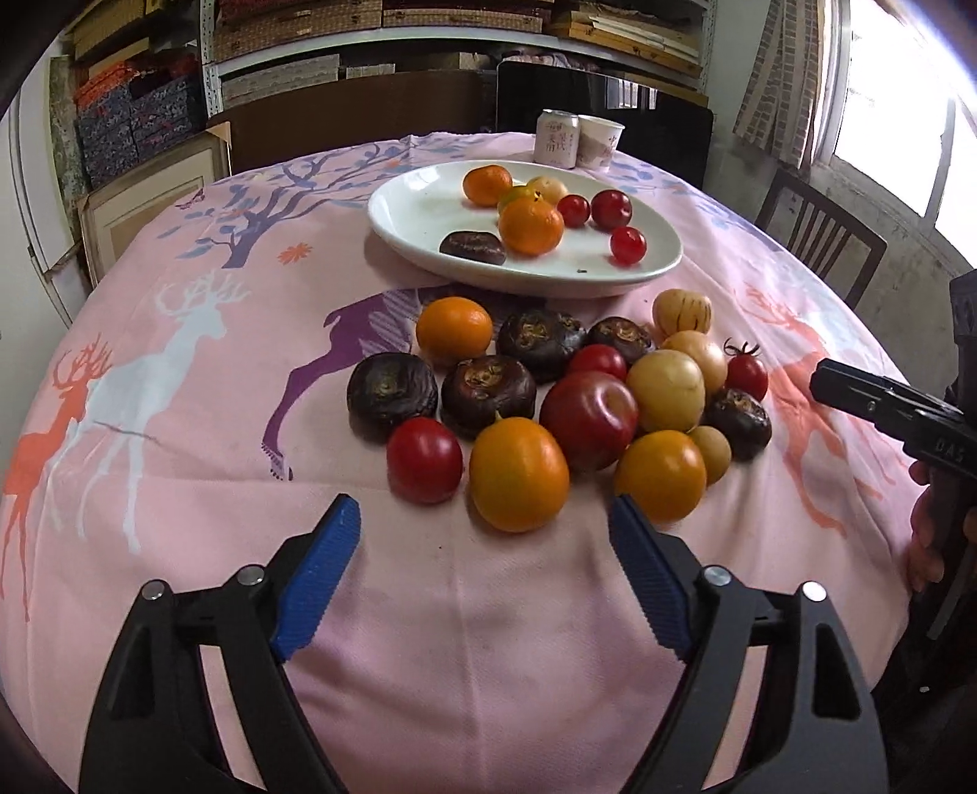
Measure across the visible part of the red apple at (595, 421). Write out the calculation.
True size ≈ 3.8 cm
Endpoints: (564, 377), (620, 457)
Size in pixels = √((620 - 564)² + (457 - 377)²) = 98 px
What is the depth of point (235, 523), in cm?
12.6
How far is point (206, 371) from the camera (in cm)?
17.8
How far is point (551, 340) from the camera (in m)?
0.182
